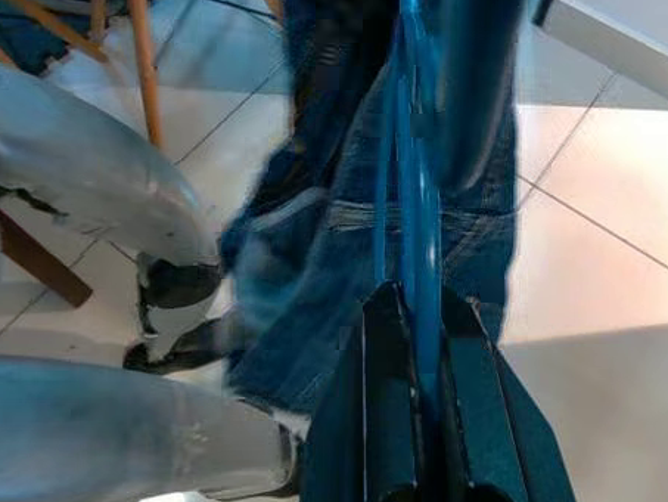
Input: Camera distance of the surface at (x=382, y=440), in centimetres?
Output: 7.0 cm
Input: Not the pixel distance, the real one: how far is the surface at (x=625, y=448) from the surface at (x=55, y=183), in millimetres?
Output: 849 mm
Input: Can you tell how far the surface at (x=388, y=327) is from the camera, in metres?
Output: 0.086 m
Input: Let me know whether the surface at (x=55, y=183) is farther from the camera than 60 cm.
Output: nope
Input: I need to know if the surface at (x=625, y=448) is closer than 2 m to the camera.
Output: yep
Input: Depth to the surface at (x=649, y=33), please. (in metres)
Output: 1.066 m
